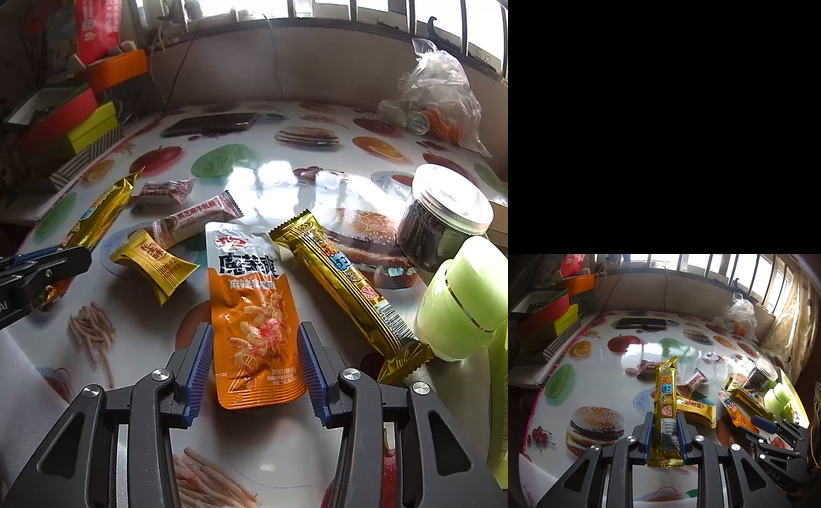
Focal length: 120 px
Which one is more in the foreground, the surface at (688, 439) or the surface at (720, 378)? surface at (688, 439)
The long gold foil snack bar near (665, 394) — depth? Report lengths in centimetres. 12.5
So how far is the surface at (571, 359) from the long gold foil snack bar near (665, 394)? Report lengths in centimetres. 24.7
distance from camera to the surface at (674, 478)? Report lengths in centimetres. 11.6
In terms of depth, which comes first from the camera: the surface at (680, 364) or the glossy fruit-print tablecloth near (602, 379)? glossy fruit-print tablecloth near (602, 379)
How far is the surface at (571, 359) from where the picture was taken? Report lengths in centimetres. 21.8
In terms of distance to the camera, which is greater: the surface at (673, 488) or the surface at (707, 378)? surface at (707, 378)
